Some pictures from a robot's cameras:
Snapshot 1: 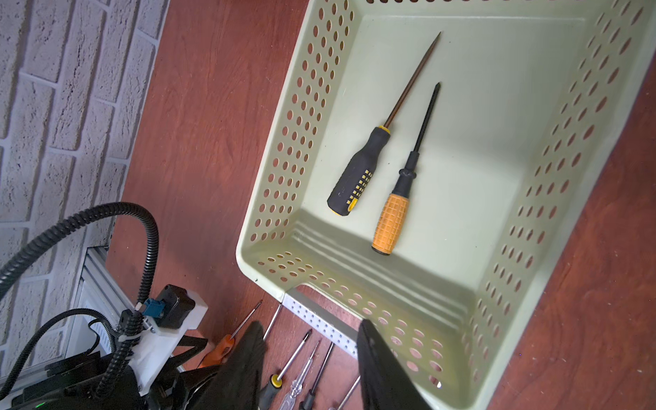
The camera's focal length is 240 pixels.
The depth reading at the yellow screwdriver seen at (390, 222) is 9.0 in.
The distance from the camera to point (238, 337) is 13.1 in.
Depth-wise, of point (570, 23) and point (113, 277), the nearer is point (570, 23).
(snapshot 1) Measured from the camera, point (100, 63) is 18.0 in away.
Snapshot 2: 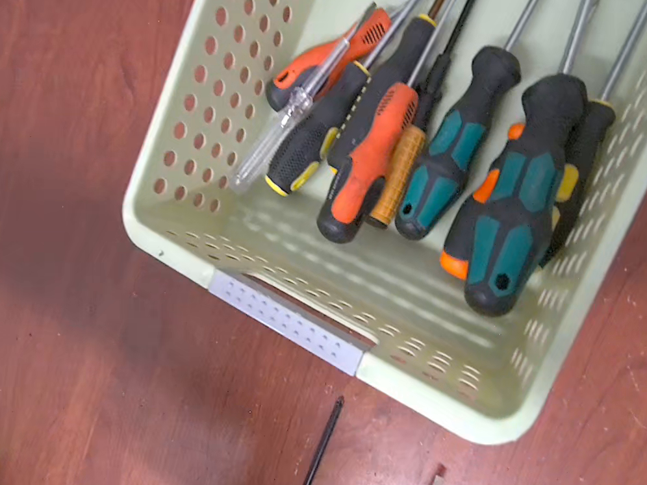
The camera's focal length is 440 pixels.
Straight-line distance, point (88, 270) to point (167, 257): 6.6 in.
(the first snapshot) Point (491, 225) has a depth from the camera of 8.4 in.
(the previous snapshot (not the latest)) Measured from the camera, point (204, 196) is 14.7 in away.
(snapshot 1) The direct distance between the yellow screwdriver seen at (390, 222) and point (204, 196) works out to 11.7 in.
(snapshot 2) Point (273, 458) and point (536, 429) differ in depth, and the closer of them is point (536, 429).
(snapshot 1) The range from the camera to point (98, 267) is 20.4 in.
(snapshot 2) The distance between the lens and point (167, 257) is 8.5 in.
